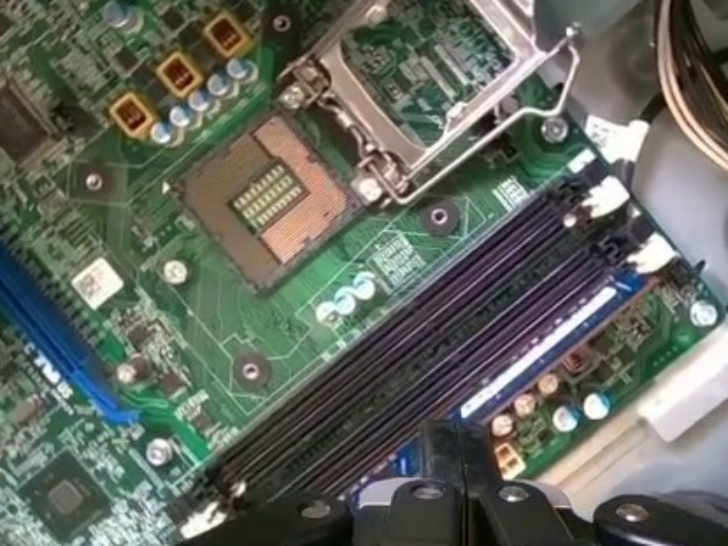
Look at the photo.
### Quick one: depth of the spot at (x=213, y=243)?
8.4 inches

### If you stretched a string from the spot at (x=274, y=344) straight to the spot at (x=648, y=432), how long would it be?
4.9 inches

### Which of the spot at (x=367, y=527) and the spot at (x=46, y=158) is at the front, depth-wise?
The spot at (x=367, y=527)

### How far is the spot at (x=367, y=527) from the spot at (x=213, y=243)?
4.7 inches

